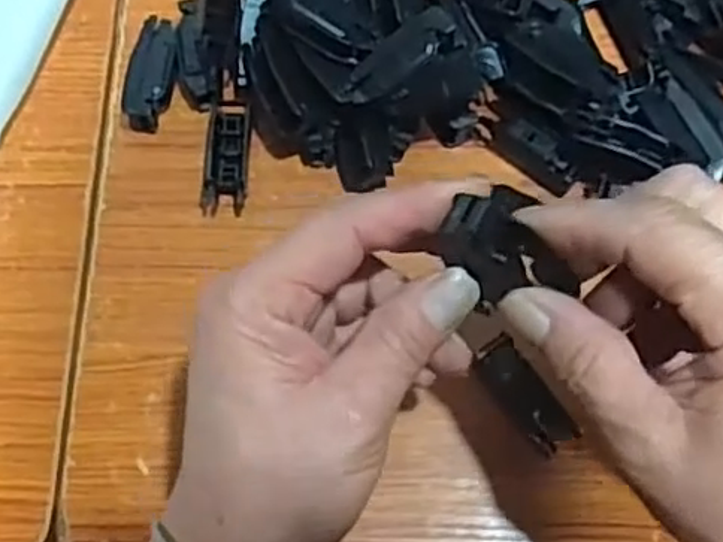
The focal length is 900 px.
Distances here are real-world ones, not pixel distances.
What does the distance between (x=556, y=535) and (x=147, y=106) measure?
24.2 cm

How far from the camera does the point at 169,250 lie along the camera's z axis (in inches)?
14.92

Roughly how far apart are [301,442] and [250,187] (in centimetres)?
16.3

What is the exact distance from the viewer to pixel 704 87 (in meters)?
0.384

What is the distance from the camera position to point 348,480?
10.18 inches

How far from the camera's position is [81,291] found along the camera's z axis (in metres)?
0.372

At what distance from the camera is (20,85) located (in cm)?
39.5

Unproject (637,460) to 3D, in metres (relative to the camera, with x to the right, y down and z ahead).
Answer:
(0.074, 0.051, 0.241)

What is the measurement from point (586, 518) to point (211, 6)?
260 mm

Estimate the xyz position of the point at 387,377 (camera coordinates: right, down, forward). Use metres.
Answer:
(0.008, 0.032, 0.267)

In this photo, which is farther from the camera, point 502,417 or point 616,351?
point 502,417

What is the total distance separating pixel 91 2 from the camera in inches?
16.65

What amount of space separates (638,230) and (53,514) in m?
0.240

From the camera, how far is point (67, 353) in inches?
14.30

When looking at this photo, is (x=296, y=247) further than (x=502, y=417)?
No

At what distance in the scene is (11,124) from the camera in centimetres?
39.8

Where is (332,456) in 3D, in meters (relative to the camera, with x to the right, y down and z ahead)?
(-0.008, 0.053, 0.254)

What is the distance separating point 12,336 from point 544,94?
237 mm

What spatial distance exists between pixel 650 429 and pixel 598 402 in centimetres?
1.7

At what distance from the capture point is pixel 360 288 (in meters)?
0.304
